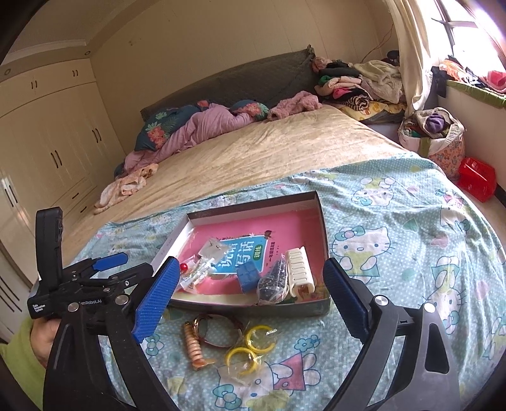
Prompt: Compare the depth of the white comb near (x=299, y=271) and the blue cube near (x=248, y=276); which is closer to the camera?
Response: The white comb.

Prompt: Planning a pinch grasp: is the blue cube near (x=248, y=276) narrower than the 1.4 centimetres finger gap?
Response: No.

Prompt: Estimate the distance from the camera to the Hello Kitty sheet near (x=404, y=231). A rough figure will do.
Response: 24 centimetres.

